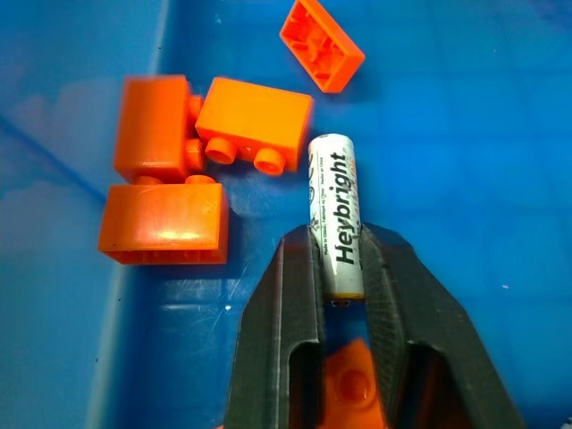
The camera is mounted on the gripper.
<question>Give the depth of the silver battery at pixel (x=336, y=206) relative to the camera. Report lengths in metres. A rough figure will do. Leave out the unit.</question>
<answer>0.09</answer>
<question>Say the depth of the point at (x=417, y=61). Report lengths in metres. A rough figure will do. Leave out the unit.</question>
<answer>0.13</answer>
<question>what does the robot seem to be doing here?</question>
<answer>it seems to be picking up or putting down a small item with its gripper in a blue bin.</answer>
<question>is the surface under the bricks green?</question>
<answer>no, it's blue</answer>
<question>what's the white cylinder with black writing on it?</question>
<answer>it's a heybright battery.</answer>
<question>In this picture, how far from the camera is the point at (x=524, y=243) in metres? A rough figure will do. Leave out the unit.</question>
<answer>0.10</answer>
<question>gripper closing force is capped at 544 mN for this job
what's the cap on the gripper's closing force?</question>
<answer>544 mN</answer>
